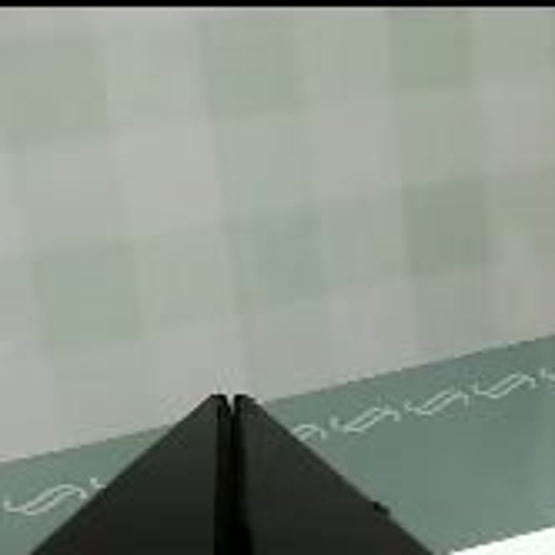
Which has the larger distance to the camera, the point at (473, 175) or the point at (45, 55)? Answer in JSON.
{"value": "point at (473, 175)"}
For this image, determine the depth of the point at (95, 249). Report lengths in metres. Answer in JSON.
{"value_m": 0.310}
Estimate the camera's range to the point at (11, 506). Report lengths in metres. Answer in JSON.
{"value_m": 0.312}
